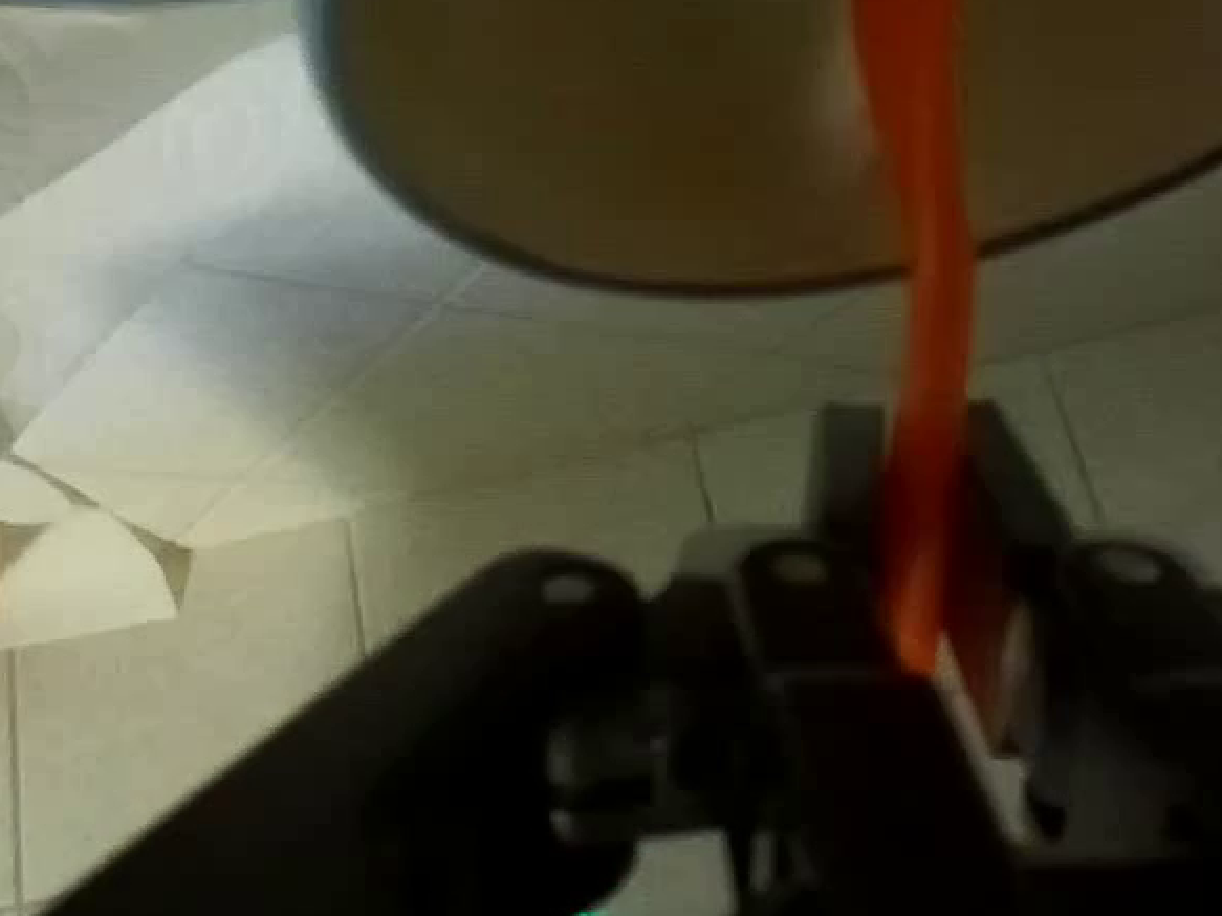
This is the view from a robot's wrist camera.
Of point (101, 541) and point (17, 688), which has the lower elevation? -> point (101, 541)
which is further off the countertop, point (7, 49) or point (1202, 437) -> point (1202, 437)
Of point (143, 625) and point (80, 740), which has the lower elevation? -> point (143, 625)
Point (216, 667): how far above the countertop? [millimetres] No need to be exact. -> 38 mm
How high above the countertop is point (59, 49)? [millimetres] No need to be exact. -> 15 mm
